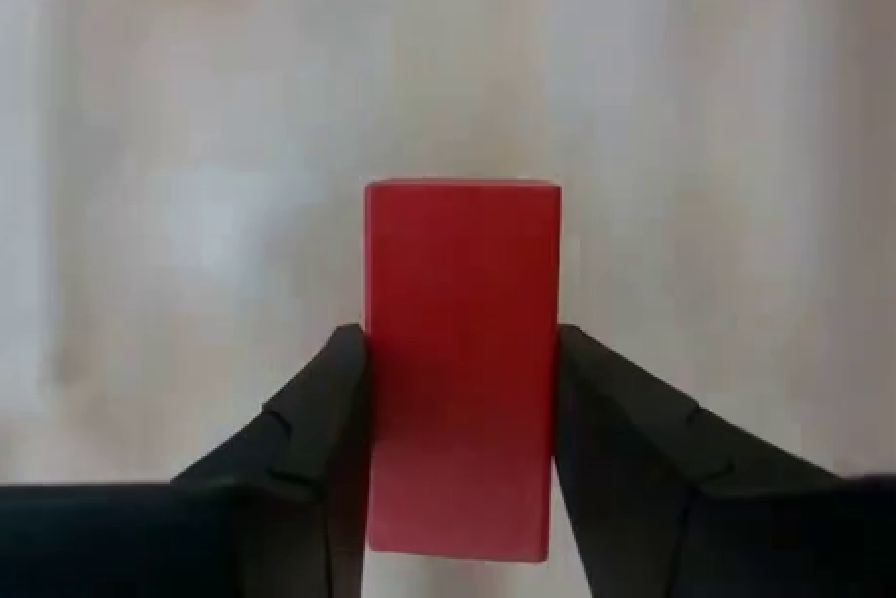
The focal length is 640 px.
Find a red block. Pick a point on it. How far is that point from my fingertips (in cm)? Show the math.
Where the fingertips would meet: at (455, 361), depth ≈ 11.0 cm
Red block: at (458, 233), depth ≈ 9.6 cm
Ahead = object depth - fingertip depth = 9.6 - 11.0 = -1.4 cm
Right of the fingertips ≈ -0.1 cm
Down from the fingertips ≈ -2.1 cm
Distance = √(ahead² + right² + down²) = √((-1.4)² + (-0.1)² + (-2.1)²) = 2.5 cm
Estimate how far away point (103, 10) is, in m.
0.172
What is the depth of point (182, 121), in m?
0.174
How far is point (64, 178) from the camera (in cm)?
17.3
